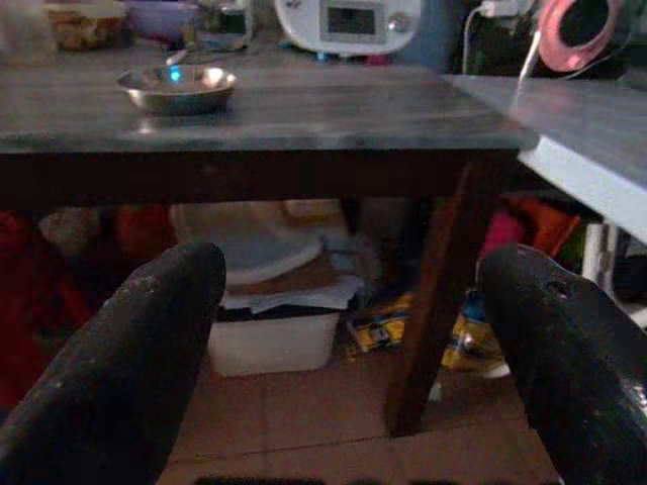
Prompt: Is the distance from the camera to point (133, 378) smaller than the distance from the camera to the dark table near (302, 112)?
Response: Yes.

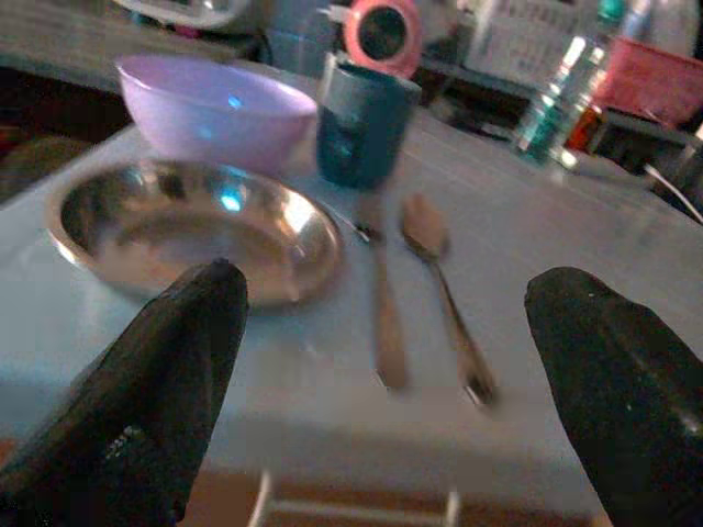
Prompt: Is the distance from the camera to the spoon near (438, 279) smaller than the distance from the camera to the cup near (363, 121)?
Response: Yes.

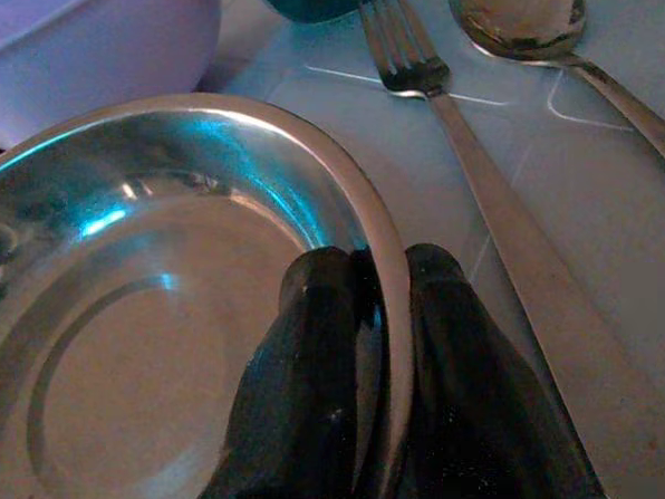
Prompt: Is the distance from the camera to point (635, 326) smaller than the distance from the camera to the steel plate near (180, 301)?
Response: Yes.

